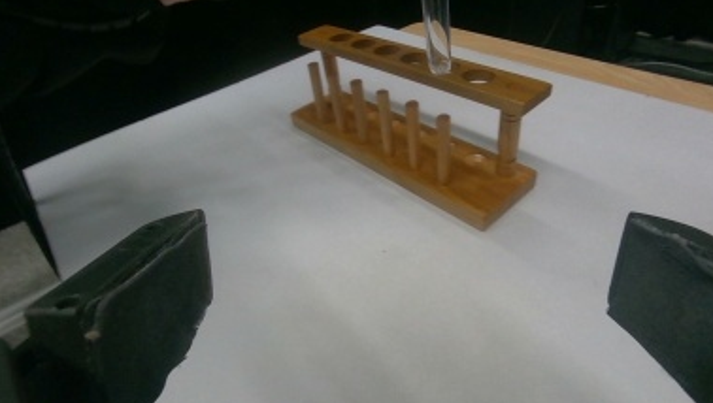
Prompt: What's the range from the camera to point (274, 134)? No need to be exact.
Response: approximately 43 cm

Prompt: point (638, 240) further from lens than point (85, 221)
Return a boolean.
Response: false

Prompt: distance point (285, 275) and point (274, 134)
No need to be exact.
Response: approximately 19 cm

